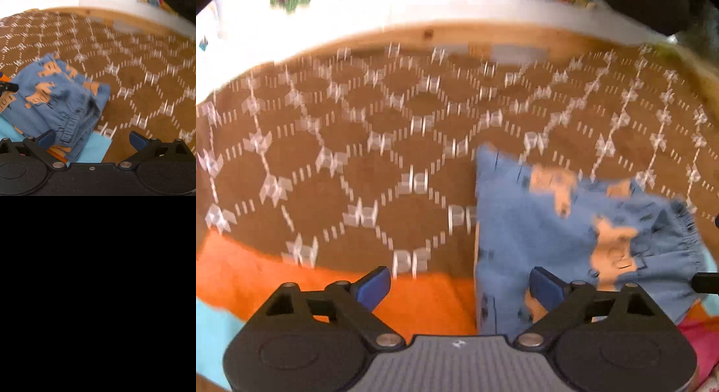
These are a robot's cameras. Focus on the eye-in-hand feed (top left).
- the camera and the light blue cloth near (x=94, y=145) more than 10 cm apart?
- yes
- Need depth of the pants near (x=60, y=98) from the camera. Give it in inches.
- 7 in
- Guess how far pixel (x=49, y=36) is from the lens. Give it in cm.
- 40 cm
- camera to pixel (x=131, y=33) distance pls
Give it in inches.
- 16 in
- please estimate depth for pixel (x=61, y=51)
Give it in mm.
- 355 mm
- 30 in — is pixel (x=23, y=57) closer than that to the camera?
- yes
